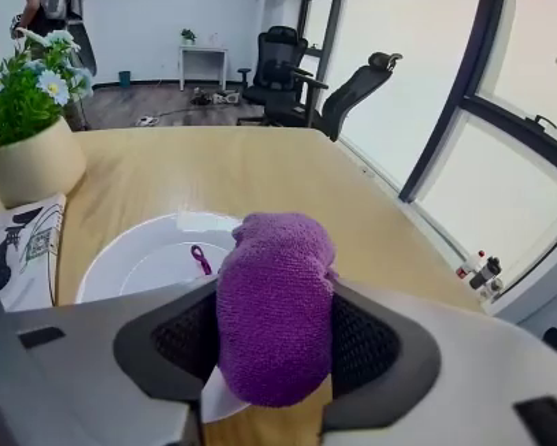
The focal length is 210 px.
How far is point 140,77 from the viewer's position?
2664mm

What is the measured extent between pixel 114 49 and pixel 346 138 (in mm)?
4078

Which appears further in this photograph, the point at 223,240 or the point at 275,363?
the point at 223,240

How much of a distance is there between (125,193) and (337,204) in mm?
250

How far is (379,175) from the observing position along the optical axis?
1.591 m

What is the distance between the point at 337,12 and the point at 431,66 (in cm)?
141.4

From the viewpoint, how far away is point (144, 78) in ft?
8.879

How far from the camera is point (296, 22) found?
2139 millimetres

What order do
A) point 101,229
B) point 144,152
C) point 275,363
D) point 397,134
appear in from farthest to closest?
point 397,134 > point 144,152 > point 101,229 > point 275,363

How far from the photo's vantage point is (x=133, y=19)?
1.915 metres

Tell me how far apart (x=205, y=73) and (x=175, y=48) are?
0.700 metres

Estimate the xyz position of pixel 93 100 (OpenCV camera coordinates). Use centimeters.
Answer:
(-296.7, -177.8, 222.0)

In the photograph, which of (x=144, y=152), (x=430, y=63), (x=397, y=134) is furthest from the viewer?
(x=397, y=134)

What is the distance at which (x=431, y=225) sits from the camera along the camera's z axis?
49.25 inches

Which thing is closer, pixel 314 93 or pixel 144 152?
pixel 144 152

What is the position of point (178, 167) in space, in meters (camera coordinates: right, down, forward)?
(-0.134, -0.070, 0.252)

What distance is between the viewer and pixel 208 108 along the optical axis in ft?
7.831

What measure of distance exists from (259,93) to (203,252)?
6.522 ft

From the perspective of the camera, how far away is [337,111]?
1.285 metres

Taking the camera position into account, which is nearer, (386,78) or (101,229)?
(101,229)

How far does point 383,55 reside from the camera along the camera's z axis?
3.528ft

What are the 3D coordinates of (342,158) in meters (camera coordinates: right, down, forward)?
(0.111, -0.109, 0.332)

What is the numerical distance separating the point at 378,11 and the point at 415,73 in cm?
76.8
